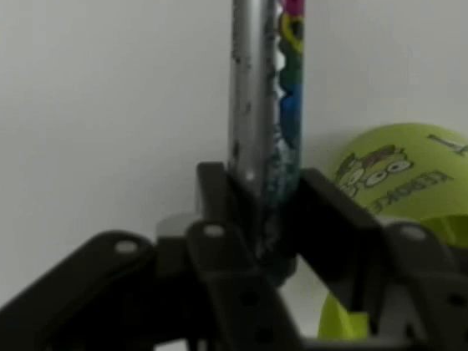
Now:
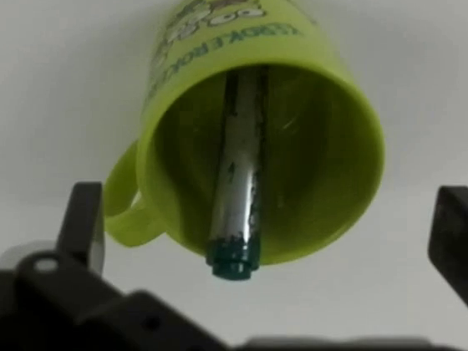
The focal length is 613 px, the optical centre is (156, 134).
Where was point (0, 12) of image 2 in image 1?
hidden
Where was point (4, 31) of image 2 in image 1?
hidden
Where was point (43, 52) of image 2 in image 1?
hidden
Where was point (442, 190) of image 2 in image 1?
on the gripper
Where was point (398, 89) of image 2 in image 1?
out of view
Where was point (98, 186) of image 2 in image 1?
on the gripper
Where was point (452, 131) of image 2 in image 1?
out of view
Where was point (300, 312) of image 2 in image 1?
out of view
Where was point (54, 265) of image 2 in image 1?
on the gripper
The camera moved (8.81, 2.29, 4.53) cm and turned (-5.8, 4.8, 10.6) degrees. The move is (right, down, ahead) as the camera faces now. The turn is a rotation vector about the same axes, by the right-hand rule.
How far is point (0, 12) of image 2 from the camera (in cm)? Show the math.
Same point in image 1: hidden, so can't triangulate
Estimated depth ≈ 28.9 cm
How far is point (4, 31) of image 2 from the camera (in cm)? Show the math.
Same point in image 1: hidden, so can't triangulate
Estimated depth ≈ 29.3 cm
